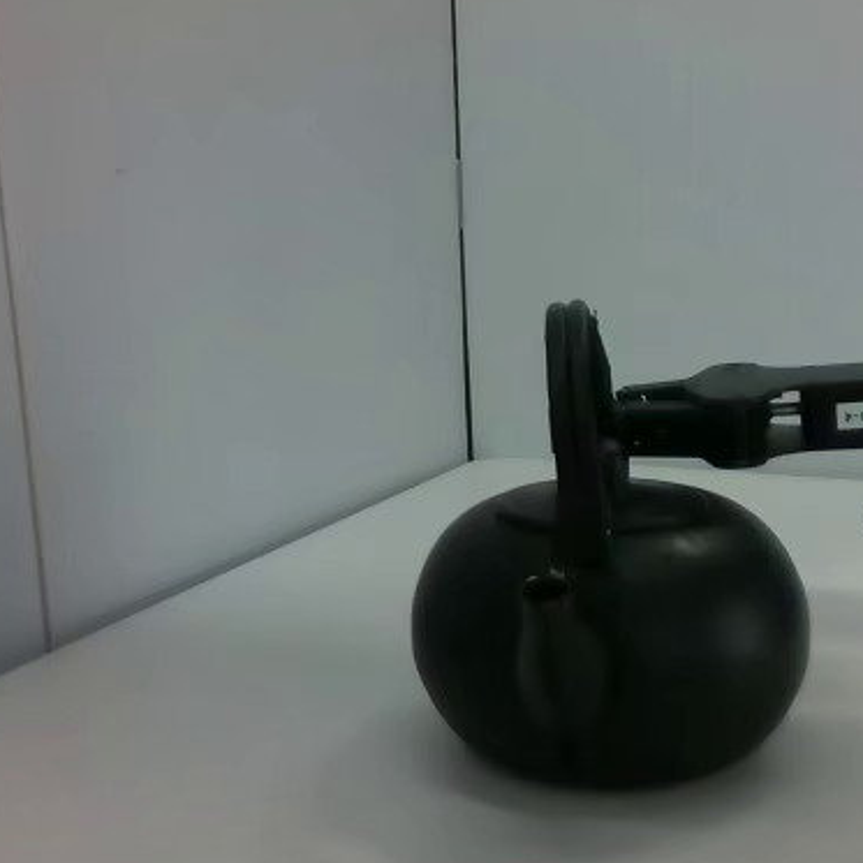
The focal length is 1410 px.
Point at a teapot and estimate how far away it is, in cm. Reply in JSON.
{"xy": [609, 621], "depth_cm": 42.8}
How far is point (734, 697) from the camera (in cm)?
43.7
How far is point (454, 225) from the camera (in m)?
0.94
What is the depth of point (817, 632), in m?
0.60
